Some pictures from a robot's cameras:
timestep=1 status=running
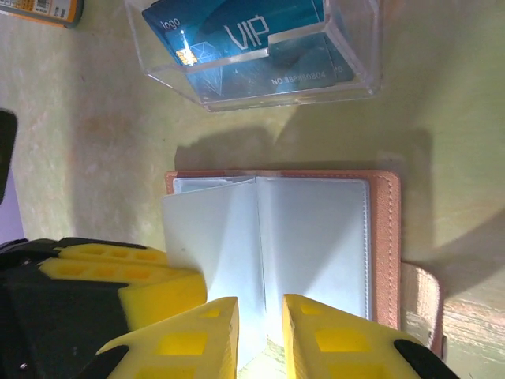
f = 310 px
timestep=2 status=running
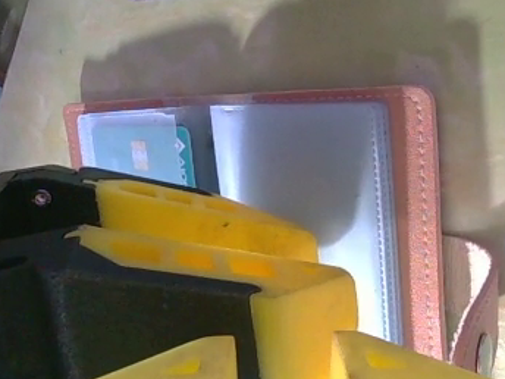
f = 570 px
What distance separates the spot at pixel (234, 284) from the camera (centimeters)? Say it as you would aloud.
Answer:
eleven centimetres
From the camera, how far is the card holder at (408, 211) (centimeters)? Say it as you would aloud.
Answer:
fifteen centimetres
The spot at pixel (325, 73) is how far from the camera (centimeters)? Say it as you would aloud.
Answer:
seventeen centimetres
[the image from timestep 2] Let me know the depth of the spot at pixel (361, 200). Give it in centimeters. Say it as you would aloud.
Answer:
sixteen centimetres
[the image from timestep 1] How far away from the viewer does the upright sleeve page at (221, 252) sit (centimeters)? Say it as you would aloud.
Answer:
fifteen centimetres
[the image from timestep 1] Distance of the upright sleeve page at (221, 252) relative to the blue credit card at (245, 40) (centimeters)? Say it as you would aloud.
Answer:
ten centimetres
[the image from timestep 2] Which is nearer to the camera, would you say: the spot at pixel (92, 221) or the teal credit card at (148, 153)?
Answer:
the spot at pixel (92, 221)
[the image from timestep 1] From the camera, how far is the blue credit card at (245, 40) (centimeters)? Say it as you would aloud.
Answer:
thirteen centimetres
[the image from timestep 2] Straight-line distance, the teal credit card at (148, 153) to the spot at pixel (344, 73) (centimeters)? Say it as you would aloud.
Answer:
eight centimetres
